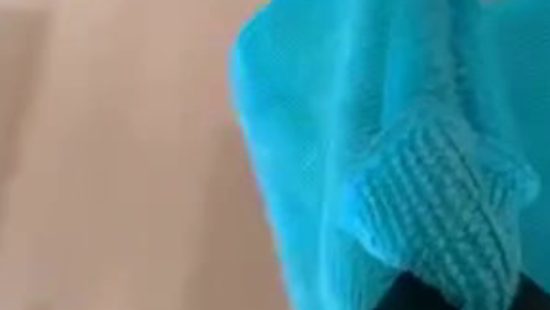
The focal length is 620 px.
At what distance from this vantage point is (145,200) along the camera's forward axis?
25.3cm

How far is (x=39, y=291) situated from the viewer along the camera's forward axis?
264 mm

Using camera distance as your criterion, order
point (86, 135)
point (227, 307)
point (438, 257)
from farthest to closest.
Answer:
1. point (86, 135)
2. point (227, 307)
3. point (438, 257)

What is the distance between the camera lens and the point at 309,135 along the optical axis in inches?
5.86

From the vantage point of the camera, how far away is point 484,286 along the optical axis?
0.259 feet

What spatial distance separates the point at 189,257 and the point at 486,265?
17.5 cm

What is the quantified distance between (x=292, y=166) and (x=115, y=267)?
127 mm

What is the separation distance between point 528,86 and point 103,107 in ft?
0.56

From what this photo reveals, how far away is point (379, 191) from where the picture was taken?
3.38 inches

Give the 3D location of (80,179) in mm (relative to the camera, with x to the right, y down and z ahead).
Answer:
(-76, 10, 267)

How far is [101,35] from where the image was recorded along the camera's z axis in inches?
10.92

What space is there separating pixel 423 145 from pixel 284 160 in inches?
2.77

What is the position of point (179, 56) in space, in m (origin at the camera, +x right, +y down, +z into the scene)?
(-0.036, -0.039, 0.260)

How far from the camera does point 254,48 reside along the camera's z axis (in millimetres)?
165

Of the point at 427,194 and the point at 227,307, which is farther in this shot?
the point at 227,307

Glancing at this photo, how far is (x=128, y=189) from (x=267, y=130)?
0.378 ft

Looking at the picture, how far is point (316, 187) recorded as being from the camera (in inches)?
5.76

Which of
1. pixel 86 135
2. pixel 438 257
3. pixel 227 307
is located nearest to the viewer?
pixel 438 257

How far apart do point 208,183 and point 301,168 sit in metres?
0.10

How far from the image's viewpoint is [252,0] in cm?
25.1

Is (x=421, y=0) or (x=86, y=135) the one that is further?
(x=86, y=135)

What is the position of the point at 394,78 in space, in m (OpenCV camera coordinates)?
(0.019, -0.012, 0.096)

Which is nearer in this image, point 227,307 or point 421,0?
point 421,0
